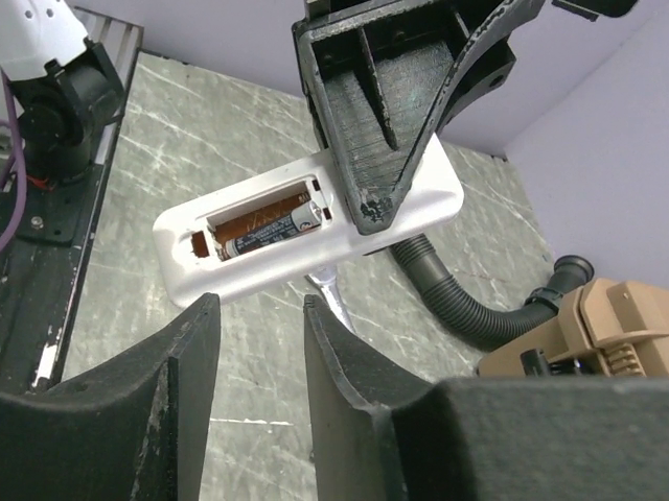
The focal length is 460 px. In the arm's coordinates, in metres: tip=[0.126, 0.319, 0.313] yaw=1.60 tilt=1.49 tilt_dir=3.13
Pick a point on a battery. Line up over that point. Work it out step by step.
Battery: at (292, 224)
Spot straight below the gripper: (140, 461)
Error right in the picture: about 0.016 m
Error up in the picture: about 0.045 m
Picture right, in the arm's axes = (cos(yaw), sin(yaw)) = (cos(1.60), sin(1.60)) = (-0.029, 1.000)
Picture up, in the arm's axes = (-sin(yaw), cos(yaw)) = (-1.000, -0.029)
Move = error right * picture right + error up * picture up = 0.016 * (-0.029, 1.000) + 0.045 * (-1.000, -0.029) = (-0.045, 0.015) m
New position = tip + move = (0.126, 0.319) + (-0.045, 0.015) = (0.081, 0.334) m
Distance to move = sqrt((-0.045)^2 + 0.015^2) = 0.047 m
Lined up before the move (within 0.02 m)? 0.047 >= 0.02, so no
